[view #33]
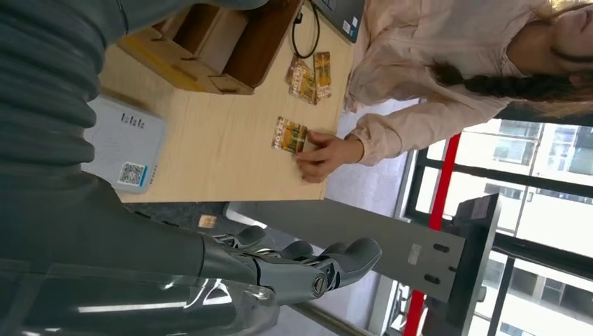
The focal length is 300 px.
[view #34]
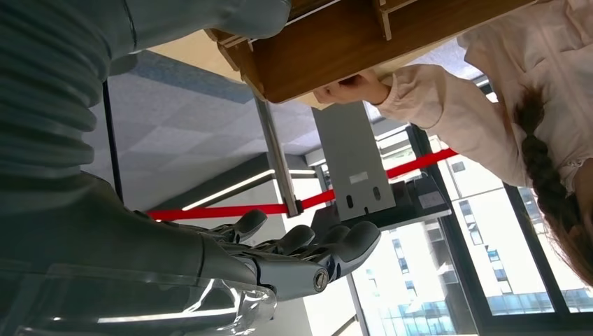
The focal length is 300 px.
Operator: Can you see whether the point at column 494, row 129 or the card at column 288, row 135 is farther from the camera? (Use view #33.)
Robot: The point at column 494, row 129.
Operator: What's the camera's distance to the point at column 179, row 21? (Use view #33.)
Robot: Approximately 25.9 cm.
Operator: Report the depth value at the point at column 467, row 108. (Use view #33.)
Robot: 72.6 cm or so.
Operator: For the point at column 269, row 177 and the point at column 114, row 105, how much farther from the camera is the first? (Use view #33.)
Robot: By about 23.1 cm.
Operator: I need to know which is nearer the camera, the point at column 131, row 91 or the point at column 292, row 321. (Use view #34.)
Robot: The point at column 131, row 91 is in front.
